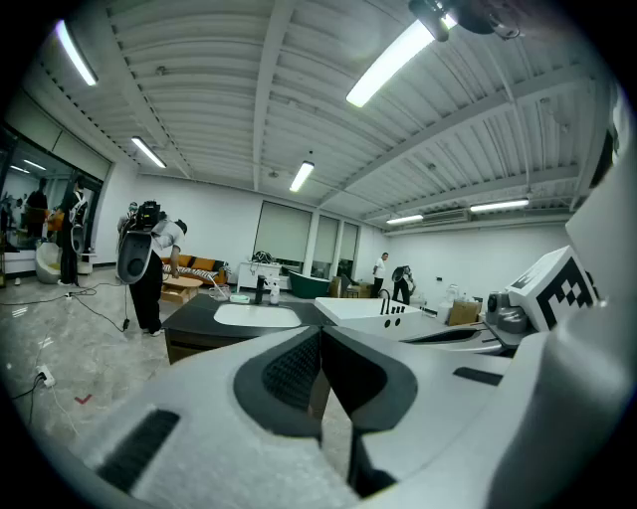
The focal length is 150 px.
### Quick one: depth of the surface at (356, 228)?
17.6 feet

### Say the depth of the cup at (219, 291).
2.6 feet

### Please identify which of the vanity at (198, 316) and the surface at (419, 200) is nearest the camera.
the vanity at (198, 316)

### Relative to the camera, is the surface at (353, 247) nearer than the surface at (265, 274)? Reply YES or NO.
NO

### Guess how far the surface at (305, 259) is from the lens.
15.2 feet

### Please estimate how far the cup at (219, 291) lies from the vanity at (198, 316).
0.9 feet

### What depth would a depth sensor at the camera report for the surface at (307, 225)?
15.4 feet

